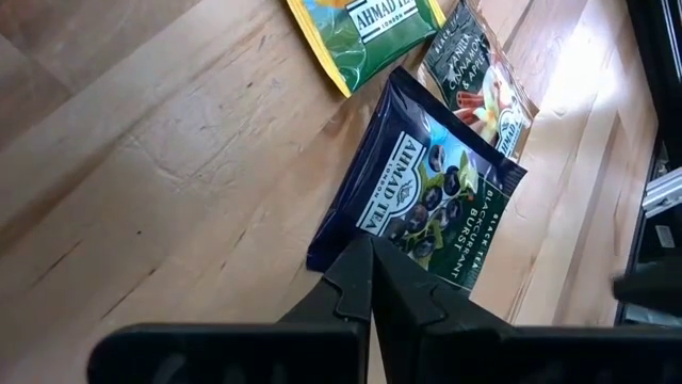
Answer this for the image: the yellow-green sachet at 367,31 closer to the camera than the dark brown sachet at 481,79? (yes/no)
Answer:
yes
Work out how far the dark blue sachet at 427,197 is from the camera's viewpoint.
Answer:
14.8 cm
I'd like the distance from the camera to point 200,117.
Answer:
10.2 cm
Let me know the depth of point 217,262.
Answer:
10.6 cm
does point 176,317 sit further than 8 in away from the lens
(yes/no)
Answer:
no
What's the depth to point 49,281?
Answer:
8.3 cm
